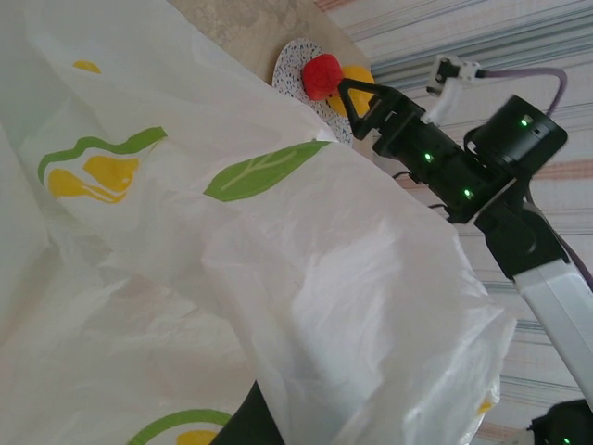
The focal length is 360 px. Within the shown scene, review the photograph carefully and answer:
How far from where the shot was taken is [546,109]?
0.681 meters

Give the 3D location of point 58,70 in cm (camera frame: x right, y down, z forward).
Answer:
(-16.2, -10.3, 24.7)

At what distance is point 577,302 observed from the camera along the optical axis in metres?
0.328

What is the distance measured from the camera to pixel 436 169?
39.5cm

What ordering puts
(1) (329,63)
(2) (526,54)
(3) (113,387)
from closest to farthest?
(3) (113,387) → (1) (329,63) → (2) (526,54)

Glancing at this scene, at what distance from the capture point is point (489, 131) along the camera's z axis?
0.362 m

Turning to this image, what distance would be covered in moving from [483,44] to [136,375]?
2.682 ft

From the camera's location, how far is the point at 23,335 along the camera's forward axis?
8.90 inches

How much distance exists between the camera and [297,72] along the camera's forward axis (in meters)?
0.519

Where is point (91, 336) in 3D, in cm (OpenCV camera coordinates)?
(-14.6, 8.4, 25.9)

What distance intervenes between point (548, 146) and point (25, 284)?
1.457 feet

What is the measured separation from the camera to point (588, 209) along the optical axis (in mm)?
654

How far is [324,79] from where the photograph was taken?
50.0 centimetres

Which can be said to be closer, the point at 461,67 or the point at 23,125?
the point at 23,125

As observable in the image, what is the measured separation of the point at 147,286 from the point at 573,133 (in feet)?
2.519

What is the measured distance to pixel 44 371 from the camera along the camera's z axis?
23.2 cm

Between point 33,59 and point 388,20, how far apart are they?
1.919ft

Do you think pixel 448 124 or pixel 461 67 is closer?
pixel 461 67

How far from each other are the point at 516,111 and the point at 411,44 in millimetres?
450

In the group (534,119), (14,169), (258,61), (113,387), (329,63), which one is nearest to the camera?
(14,169)

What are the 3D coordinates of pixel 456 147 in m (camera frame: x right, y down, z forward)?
(0.179, -0.079, 0.393)

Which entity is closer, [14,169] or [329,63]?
[14,169]

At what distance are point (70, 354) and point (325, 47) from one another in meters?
0.570
